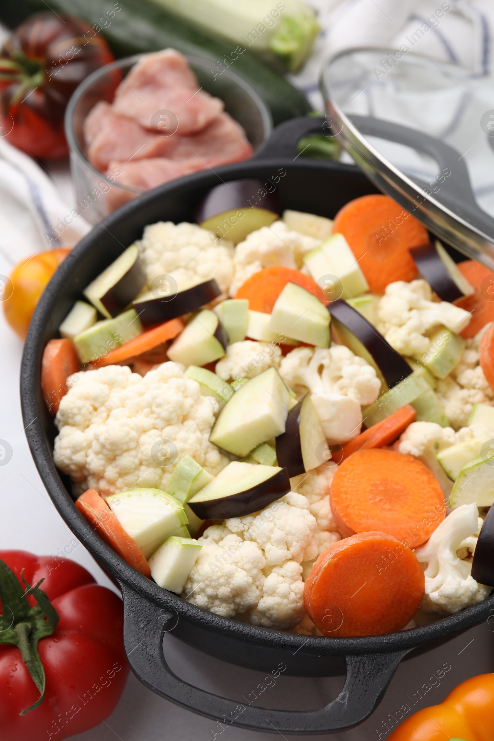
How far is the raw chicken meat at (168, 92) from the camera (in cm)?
83.9
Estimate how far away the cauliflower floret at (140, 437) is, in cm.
70.4
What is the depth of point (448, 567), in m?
0.68
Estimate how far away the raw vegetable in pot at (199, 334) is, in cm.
72.7
